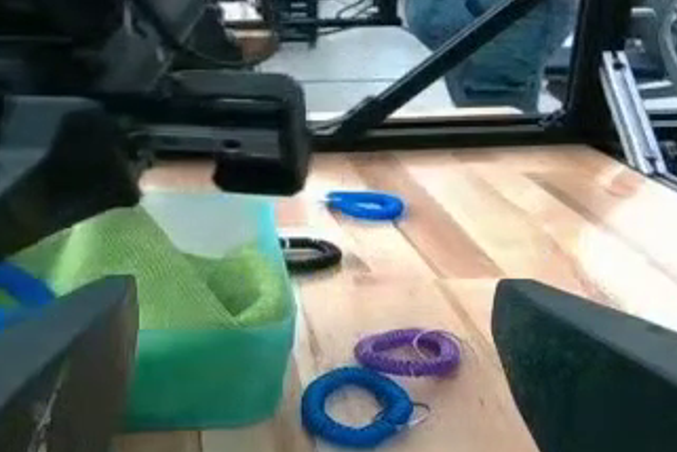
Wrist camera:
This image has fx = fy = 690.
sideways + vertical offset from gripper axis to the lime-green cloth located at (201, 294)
left 0.030 metres, then down 0.079 metres
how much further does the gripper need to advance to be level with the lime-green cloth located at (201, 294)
0.169 metres
